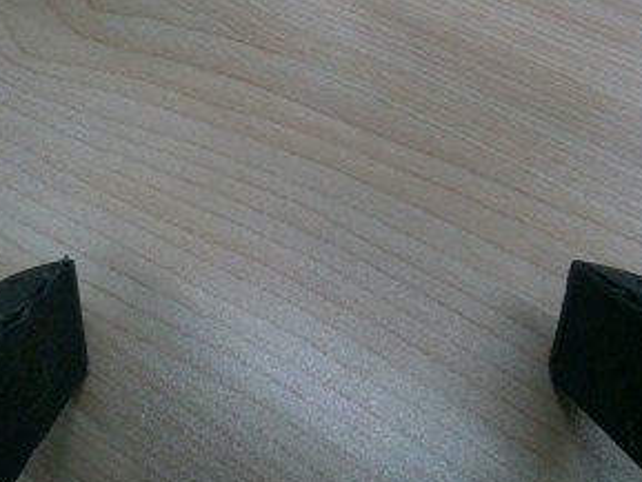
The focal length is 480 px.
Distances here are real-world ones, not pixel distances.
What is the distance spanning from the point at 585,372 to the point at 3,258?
0.373 feet

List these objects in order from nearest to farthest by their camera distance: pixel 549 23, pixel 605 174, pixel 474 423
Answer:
pixel 474 423 → pixel 605 174 → pixel 549 23

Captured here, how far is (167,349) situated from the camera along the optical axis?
0.307ft

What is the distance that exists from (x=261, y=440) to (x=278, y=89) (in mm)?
87

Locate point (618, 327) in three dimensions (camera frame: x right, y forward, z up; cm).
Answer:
(4.2, 7.2, -1.2)

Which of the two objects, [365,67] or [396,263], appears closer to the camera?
[396,263]

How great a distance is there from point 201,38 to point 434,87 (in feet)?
0.217

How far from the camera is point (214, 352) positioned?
94 millimetres

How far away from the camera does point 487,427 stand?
0.302 feet

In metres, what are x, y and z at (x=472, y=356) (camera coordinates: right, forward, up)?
(0.030, 0.098, -0.023)

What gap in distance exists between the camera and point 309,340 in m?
0.097

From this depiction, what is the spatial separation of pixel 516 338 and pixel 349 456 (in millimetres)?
41

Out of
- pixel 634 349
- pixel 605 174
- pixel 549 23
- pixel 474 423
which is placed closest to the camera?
pixel 634 349

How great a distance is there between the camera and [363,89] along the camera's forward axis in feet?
0.425

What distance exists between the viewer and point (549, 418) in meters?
0.094

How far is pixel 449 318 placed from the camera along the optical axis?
101mm

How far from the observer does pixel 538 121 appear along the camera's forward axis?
0.129 m

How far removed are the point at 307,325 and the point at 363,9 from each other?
0.323ft

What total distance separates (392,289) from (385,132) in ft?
0.140

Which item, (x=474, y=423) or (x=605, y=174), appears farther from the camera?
(x=605, y=174)

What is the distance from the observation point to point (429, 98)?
0.130 m

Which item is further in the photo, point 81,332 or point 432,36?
point 432,36

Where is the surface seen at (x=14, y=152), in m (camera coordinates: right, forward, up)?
(-0.076, 0.112, 0.022)
